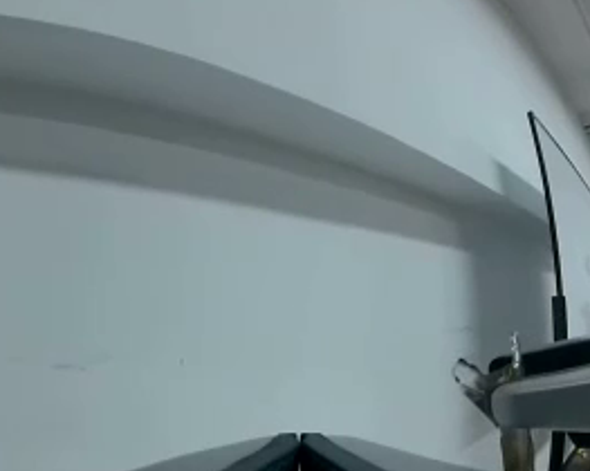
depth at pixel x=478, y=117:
1010 millimetres.
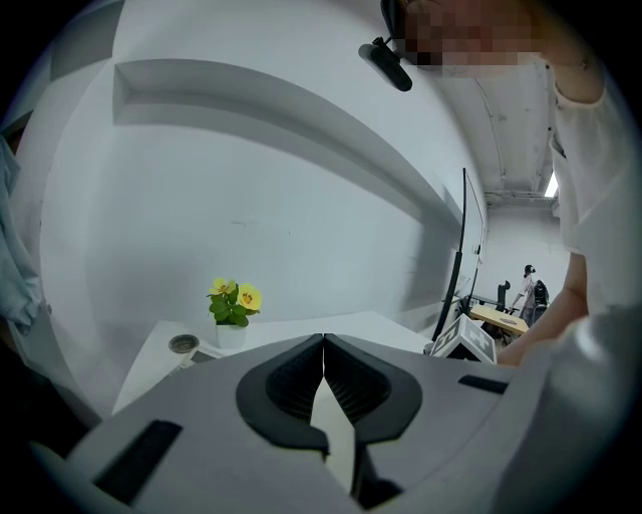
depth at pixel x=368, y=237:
710 millimetres.
